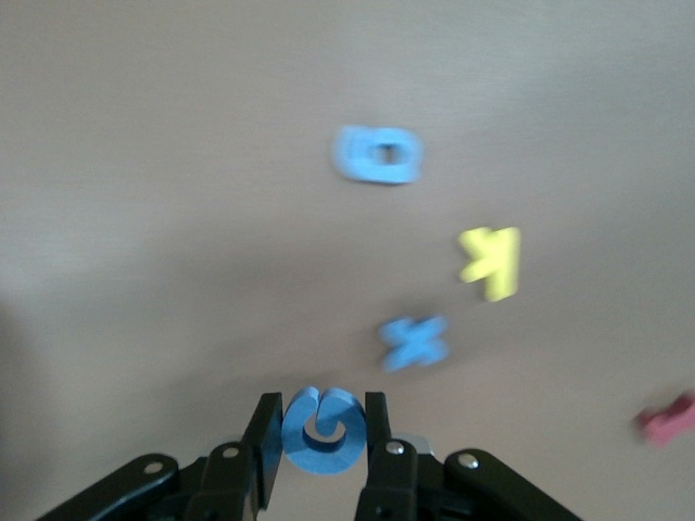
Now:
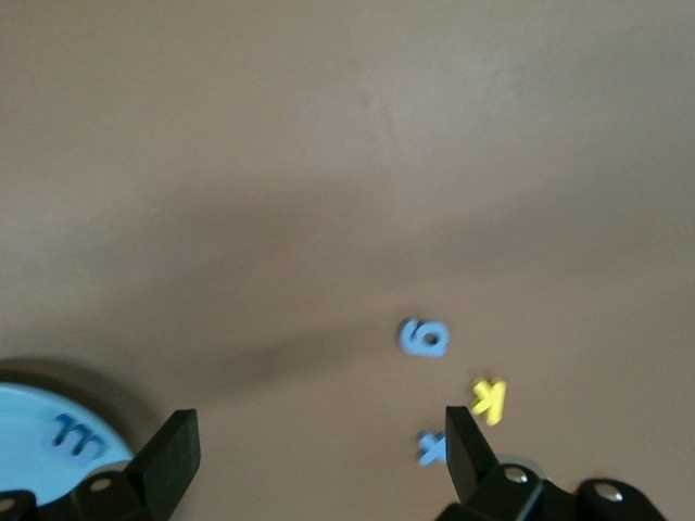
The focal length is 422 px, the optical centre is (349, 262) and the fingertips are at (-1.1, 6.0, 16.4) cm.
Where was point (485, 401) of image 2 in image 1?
[485, 261]
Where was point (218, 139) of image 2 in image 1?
out of view
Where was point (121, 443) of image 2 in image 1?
out of view
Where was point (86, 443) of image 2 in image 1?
out of view
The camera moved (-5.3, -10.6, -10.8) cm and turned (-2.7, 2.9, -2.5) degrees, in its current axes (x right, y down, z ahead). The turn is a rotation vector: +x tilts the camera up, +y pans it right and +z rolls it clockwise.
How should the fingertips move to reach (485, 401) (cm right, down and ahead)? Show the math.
In image 1: (485, 261)
Lens distortion: small
With the camera's turn undone = (485, 261) rotated by (2.7, -2.9, 2.5) degrees = (462, 247)
Disparity in y = 247 - 401 = -154 px
Pixels from centre = 247 - 262 = -15 px
Depth = (focal length * move down - pixels from centre * move ahead) / disparity = (422 * (-10.6) - (-15) * (-10.8)) / (-154) = (-4473.2 - 162) / (-154) = -4635.2 / (-154) = 30.1 cm
Right of the camera = (x - centre x) * depth / focal length = (485 - 349) * 30.1 / 422 = 9.7 cm
Down from the camera = (y - centre y) * depth / focal length = (401 - 262) * 30.1 / 422 = 9.9 cm
Offset = (right, down, depth) - fingertips = (9.7, 9.9, 30.1) - (-1.1, 6.0, 16.4) = (10.8, 3.9, 13.7) cm
Is that point where the fingertips would close? no
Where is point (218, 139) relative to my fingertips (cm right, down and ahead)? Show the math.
In image 1: out of view, so can't triangulate
Depth ~ 25.9 cm
Right of the camera = (x - centre x) * depth / focal length = (218 - 349) * 25.9 / 422 = -8.0 cm
Down from the camera = (y - centre y) * depth / focal length = (139 - 262) * 25.9 / 422 = -7.5 cm
Offset = (right, down, depth) - fingertips = (-8.0, -7.5, 25.9) - (-1.1, 6.0, 16.4) = (-6.9, -13.5, 9.5) cm
Is that point where the fingertips would close? no
